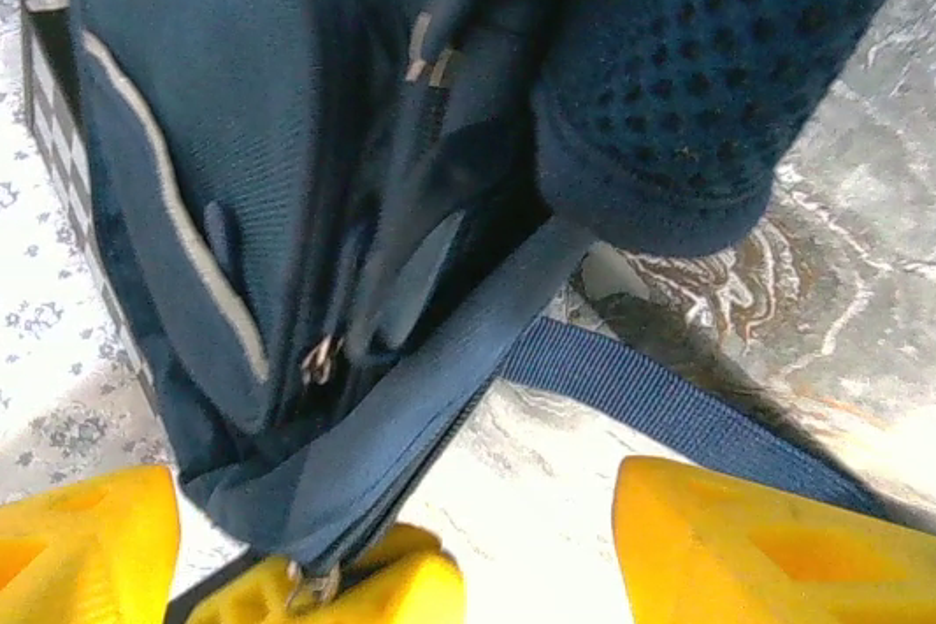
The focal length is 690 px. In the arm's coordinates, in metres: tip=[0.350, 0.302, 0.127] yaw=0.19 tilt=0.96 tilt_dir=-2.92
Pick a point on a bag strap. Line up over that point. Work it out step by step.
Bag strap: at (580, 364)
Where the gripper would land: (797, 262)
Error right in the picture ≈ -0.044 m
Error up in the picture ≈ -0.049 m
Picture right, in the arm's axes = (cos(yaw), sin(yaw)) = (cos(0.19), sin(0.19)) = (0.982, 0.189)
Picture up, in the arm's axes = (-sin(yaw), cos(yaw)) = (-0.189, 0.982)
Move = error right · picture right + error up · picture up = -0.044 · (0.982, 0.189) + (-0.049) · (-0.189, 0.982) = (-0.034, -0.056) m
New position = tip + move = (0.350, 0.302) + (-0.034, -0.056) = (0.316, 0.246) m
Length of the move = √((-0.034)² + (-0.056)²) = 0.066 m
Lined up before moving (within 0.02 m)? 0.066 ≥ 0.02, so no
